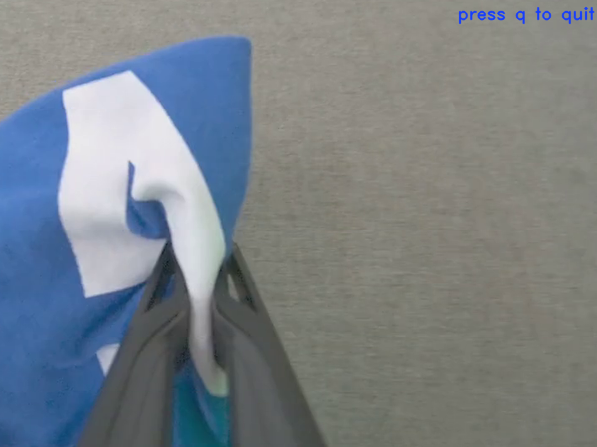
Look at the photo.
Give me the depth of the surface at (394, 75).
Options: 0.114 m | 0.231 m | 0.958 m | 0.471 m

0.231 m

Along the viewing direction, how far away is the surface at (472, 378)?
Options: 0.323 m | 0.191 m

0.191 m

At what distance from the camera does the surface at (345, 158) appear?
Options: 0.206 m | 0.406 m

0.206 m

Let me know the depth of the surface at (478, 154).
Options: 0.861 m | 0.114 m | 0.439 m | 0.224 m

0.224 m

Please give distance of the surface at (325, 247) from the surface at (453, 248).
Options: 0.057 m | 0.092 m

0.057 m

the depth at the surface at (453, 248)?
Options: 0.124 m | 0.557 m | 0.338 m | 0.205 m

0.205 m

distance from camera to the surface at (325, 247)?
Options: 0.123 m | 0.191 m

0.191 m

